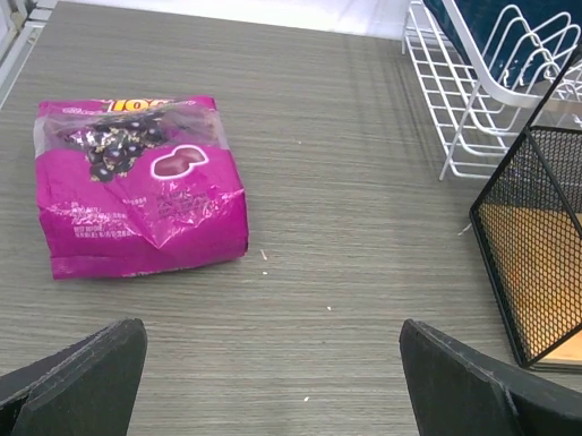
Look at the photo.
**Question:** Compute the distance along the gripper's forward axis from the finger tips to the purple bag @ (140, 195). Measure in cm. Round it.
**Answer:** 14 centimeters.

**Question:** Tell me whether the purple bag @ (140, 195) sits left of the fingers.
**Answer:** Yes.

